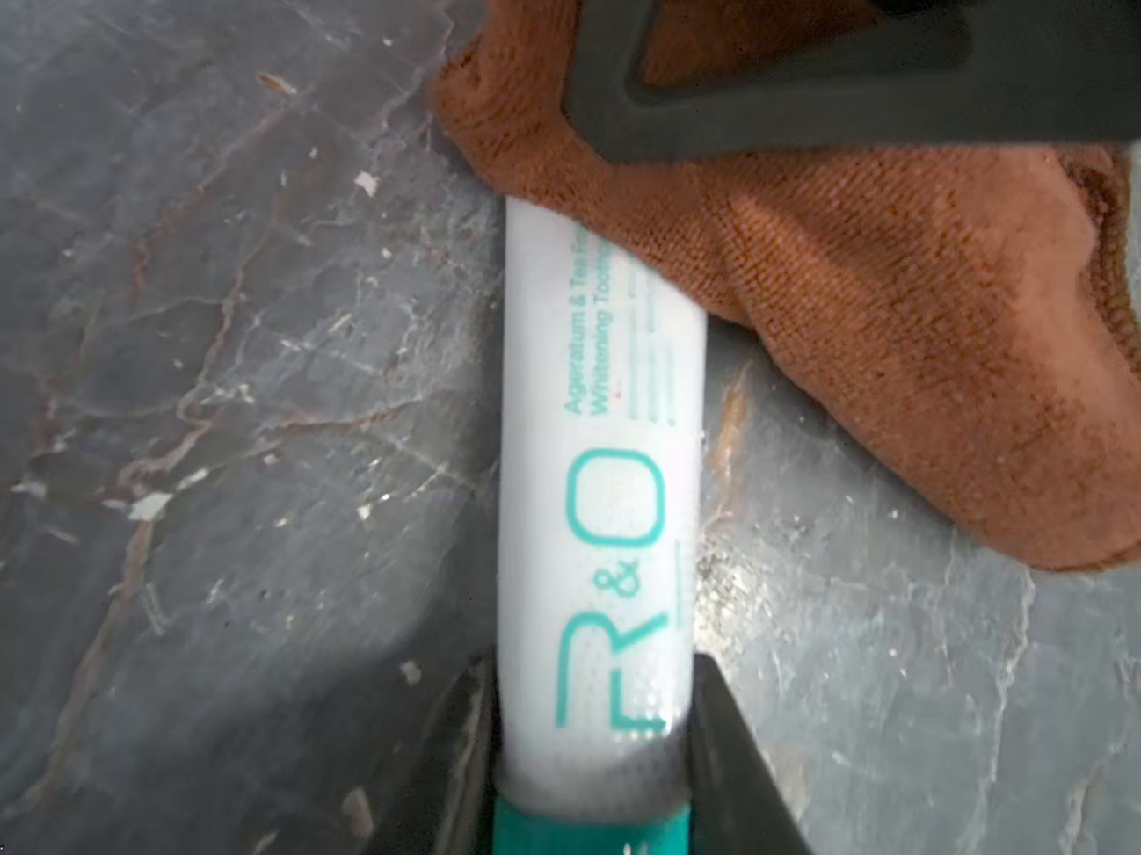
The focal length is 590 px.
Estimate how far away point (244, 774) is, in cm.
8.7
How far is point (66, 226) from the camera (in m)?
0.10
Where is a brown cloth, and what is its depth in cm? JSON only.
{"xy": [921, 276], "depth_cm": 10.0}
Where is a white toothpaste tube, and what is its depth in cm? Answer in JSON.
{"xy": [605, 334], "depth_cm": 9.6}
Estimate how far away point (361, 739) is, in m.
0.09
